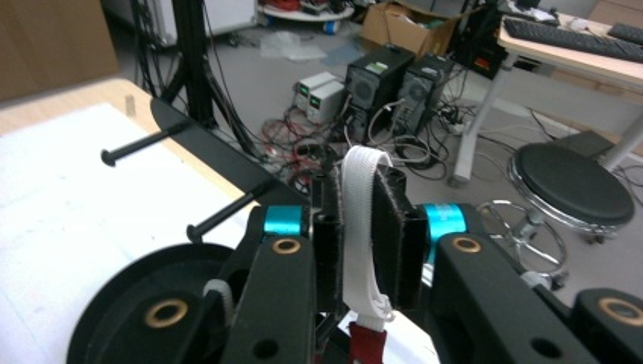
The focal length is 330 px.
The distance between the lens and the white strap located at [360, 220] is 10 centimetres.
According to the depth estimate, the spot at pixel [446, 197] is 143 centimetres from the camera.
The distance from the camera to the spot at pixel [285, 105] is 180 centimetres.
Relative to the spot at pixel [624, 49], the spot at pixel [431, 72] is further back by 49 centimetres.
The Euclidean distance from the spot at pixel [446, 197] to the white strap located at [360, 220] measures 143 centimetres.
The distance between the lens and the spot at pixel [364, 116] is 154 centimetres.
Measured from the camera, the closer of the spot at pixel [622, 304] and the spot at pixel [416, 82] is the spot at pixel [622, 304].
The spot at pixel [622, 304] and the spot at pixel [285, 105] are 181 centimetres apart.
